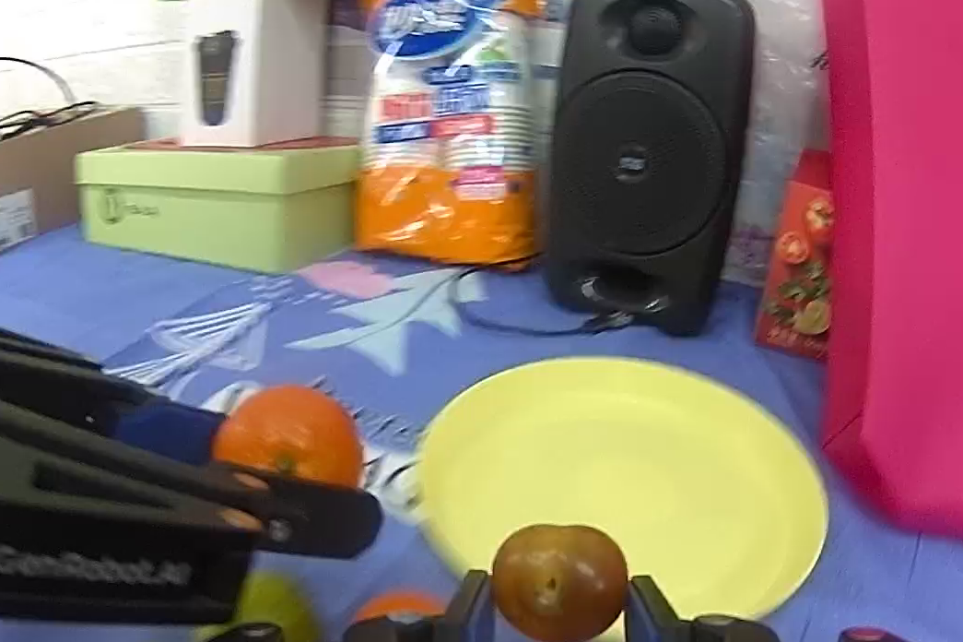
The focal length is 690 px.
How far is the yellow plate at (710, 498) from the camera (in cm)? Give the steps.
Physical size ≈ 18.7 cm
Edge pixels: (424, 443), (827, 520)
Size in pixels = √((827 − 424)² + (520 − 443)²) = 410 px
Distance = focal length × physical size / size in pixels = 690 × 18.7 / 410 = 31.5 cm
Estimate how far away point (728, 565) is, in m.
0.284
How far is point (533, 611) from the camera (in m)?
0.132
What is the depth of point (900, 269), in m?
0.291
